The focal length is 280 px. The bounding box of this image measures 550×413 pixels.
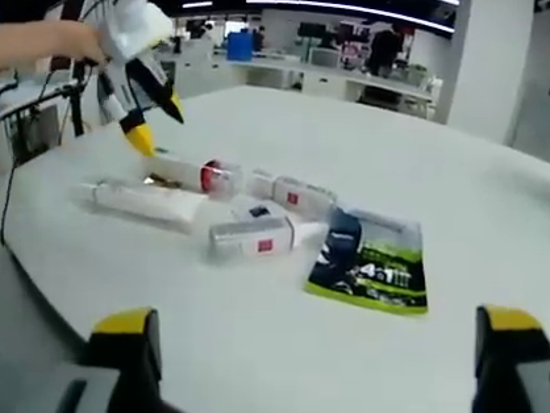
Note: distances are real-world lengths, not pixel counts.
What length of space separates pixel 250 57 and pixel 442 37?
161.07 inches

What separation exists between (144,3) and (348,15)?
5.68 m

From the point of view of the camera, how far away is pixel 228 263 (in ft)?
0.88

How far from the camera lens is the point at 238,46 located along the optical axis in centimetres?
265.8

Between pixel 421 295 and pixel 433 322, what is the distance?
0.104 ft

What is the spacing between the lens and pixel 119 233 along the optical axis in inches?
11.43

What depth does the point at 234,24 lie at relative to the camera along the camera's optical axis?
4.78m

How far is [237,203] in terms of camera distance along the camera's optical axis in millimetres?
363

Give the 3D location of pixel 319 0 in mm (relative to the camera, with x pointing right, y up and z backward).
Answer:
(731, 4124, -4378)

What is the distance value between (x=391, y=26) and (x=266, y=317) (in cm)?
583.2

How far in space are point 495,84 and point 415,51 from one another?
125.68 inches

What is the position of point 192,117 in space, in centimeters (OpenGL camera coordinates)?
(-22.8, 23.4, -69.9)

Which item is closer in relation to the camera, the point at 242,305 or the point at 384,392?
the point at 384,392

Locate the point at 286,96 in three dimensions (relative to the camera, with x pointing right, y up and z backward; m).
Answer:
(0.036, 0.436, -1.042)

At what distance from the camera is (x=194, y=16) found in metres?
4.79

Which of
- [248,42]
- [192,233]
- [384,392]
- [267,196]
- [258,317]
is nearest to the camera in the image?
[384,392]

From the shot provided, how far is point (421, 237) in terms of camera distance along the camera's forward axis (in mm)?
315

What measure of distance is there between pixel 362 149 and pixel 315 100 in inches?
21.19

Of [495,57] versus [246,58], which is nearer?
[495,57]

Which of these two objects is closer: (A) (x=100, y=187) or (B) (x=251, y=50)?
(A) (x=100, y=187)

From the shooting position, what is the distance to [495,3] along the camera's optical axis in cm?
136.7

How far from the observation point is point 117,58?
0.24 metres

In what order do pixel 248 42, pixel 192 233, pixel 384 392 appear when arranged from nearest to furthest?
pixel 384 392
pixel 192 233
pixel 248 42
